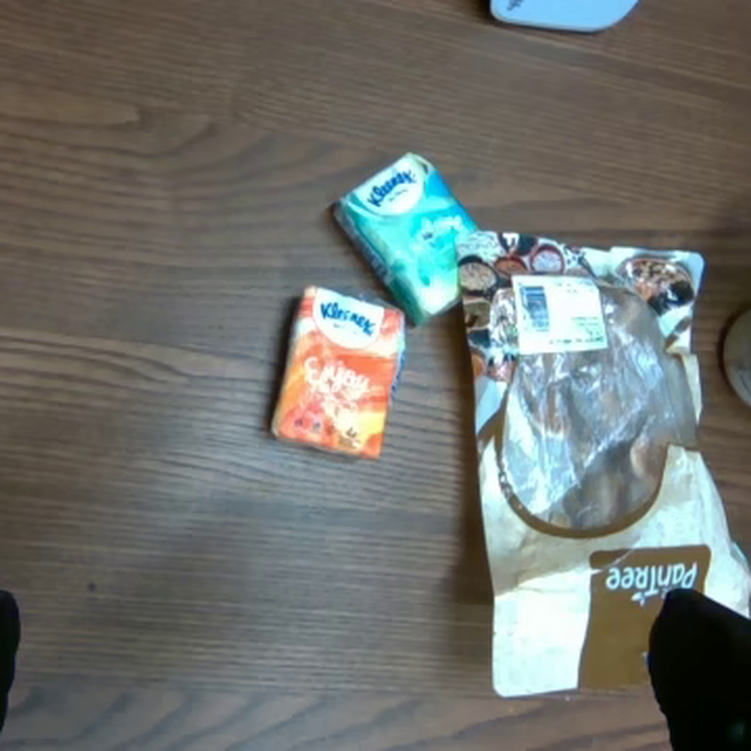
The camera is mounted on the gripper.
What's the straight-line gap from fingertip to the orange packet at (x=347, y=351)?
It measures 0.229 m.
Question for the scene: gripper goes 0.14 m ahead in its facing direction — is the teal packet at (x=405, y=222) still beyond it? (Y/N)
Y.
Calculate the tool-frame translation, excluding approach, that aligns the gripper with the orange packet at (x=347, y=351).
It's 0.009 m right and 0.057 m down.
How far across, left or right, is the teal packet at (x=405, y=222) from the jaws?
0.038 m right, approximately.
